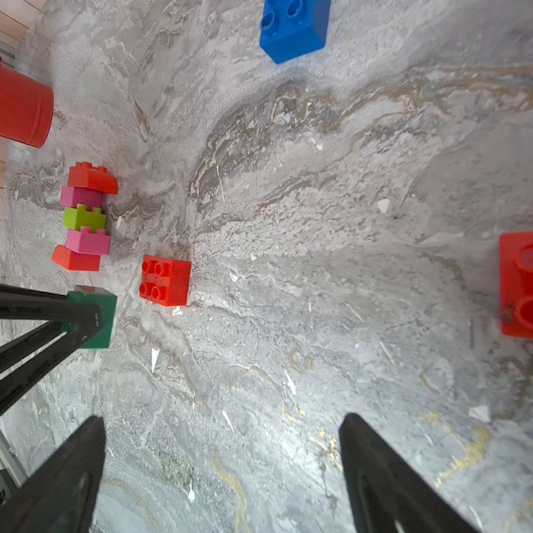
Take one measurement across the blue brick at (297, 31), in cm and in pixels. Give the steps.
Physical size ≈ 3.6 cm
Edges: (260, 31), (326, 31)
Size in the image = 326 − 260 = 66 px
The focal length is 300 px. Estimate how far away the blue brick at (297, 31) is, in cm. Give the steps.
Depth = focal length × physical size / size in the image = 300 × 3.6 / 66 = 16.4 cm
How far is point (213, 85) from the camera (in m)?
0.225
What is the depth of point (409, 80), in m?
0.138
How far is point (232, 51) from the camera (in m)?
0.214
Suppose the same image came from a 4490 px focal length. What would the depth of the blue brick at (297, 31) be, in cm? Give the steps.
Depth = focal length × physical size / size in the image = 4490 × 3.6 / 66 = 244.9 cm
